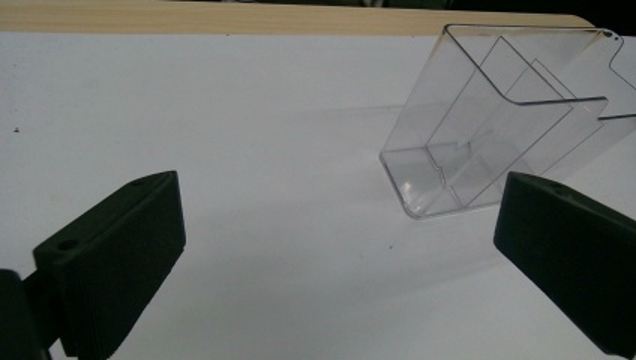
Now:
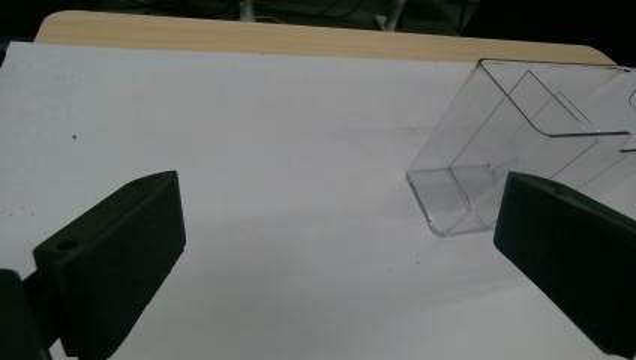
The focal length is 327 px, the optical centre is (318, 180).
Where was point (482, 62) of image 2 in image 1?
[448, 28]
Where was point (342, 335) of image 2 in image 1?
[311, 327]
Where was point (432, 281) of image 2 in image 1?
[408, 265]
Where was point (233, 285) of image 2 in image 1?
[193, 281]
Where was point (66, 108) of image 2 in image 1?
[8, 100]
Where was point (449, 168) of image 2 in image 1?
[425, 147]
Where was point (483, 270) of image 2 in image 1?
[462, 251]
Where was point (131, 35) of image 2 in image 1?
[86, 19]
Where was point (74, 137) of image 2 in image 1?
[16, 130]
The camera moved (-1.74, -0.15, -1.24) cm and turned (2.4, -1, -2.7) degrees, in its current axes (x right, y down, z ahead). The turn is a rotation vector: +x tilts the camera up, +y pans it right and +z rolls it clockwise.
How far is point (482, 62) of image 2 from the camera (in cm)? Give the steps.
Same point in image 1: (448, 28)
Lens distortion: small
With the camera's turn undone = (448, 28) rotated by (-2.4, 1, 2.7) degrees = (459, 50)
Disparity in x = 459 − 482 = -23 px
Pixels from centre = 459 − 318 = 141 px
Depth = (focal length × move right − pixels from centre × move ahead) ÷ disparity = (327 × (-1.74) − 141 × (-1.24)) ÷ (-23) = (-568.98 − (-174.84)) ÷ (-23) = -394.14 ÷ (-23) = 17.1 cm
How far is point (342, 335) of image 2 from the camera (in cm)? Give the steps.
Same point in image 1: (311, 327)
Lens distortion: small
With the camera's turn undone = (311, 327) rotated by (-2.4, 1, 2.7) degrees = (309, 343)
Disparity in x = 309 − 342 = -33 px
Pixels from centre = 309 − 318 = -9 px
Depth = (focal length × move right − pixels from centre × move ahead) ÷ disparity = (327 × (-1.74) − (-9) × (-1.24)) ÷ (-33) = (-568.98 − 11.16) ÷ (-33) = -580.14 ÷ (-33) = 17.6 cm
